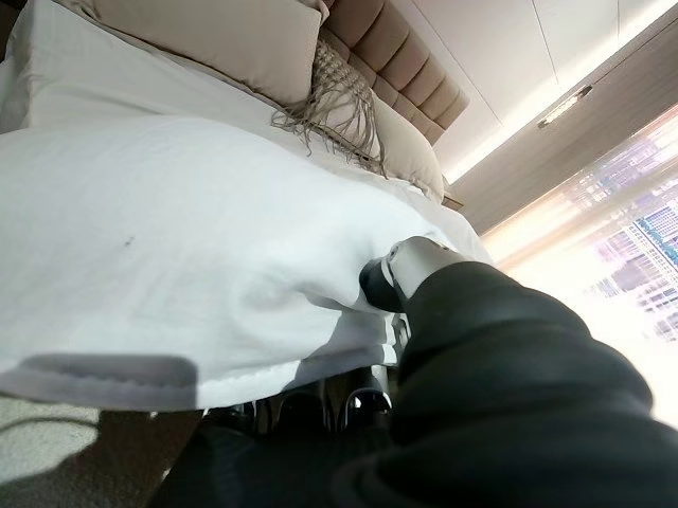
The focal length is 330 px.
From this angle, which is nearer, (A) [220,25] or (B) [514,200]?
(A) [220,25]

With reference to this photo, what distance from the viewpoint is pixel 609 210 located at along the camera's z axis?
88.15 inches

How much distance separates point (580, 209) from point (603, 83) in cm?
83.0

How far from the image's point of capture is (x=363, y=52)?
1436 mm

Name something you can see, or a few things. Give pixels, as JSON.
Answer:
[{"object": "cloth", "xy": [160, 243]}]

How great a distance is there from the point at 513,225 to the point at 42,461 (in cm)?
301.3

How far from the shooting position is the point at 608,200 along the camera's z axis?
224.1 centimetres

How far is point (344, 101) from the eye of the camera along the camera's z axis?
1.185m

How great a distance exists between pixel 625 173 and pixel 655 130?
274mm

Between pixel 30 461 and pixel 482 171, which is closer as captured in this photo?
pixel 30 461

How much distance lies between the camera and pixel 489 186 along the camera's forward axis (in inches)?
112.32

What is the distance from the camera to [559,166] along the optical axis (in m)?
2.453

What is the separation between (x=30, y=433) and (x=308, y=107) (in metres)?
1.090

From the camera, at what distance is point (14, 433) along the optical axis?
0.266 metres

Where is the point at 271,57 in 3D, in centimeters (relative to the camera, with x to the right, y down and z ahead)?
(-20.7, -60.9, 98.5)

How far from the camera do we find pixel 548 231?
254.7 cm

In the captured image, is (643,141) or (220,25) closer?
(220,25)

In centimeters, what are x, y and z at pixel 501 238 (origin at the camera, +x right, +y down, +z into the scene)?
(135.8, -19.8, 282.1)
